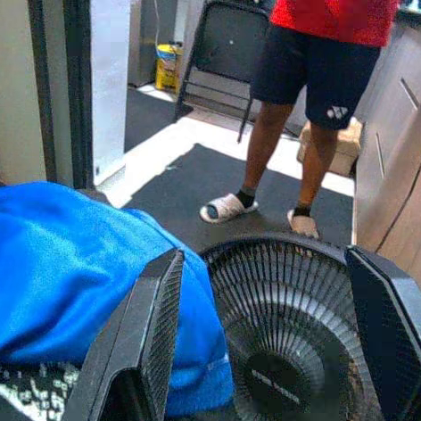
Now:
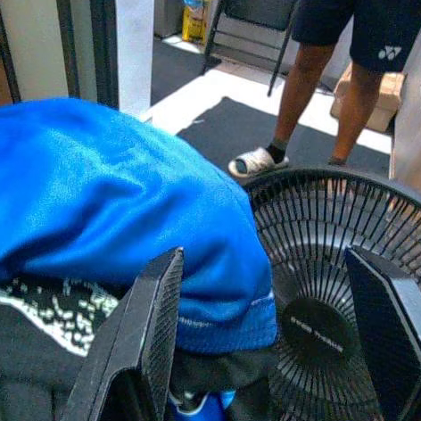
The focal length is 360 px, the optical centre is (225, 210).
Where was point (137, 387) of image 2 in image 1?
on the gripper
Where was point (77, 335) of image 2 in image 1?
[51, 413]
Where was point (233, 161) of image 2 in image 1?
[204, 207]
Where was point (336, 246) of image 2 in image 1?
[288, 303]
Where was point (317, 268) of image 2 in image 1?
[273, 323]
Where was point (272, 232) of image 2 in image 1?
[231, 292]
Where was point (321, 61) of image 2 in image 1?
[282, 117]
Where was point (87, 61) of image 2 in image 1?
[63, 116]
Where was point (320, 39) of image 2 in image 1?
[279, 98]
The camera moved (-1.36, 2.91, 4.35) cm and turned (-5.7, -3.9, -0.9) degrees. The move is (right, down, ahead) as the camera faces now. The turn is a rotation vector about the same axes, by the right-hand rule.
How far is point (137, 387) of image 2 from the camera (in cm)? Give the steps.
Same point in image 1: it moves with the camera, so can't triangulate
Depth by eye ≈ 6.9 cm
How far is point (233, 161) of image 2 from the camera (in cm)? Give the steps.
Same point in image 1: (204, 207)
Lens distortion: small
Without the rotation = (204, 207) rotated by (5.7, 3.9, 0.9) degrees = (229, 171)
Parallax in y = 171 - 161 = 10 px
Pixels from centre = 171 - 210 = -39 px
Depth = (focal length · move down - pixels from centre · move ahead) / parallax = (360 · 2.91 - (-39) · 4.35) / 10 = (1047.6 - (-169.65)) / 10 = 1217.25 / 10 = 121.7 cm
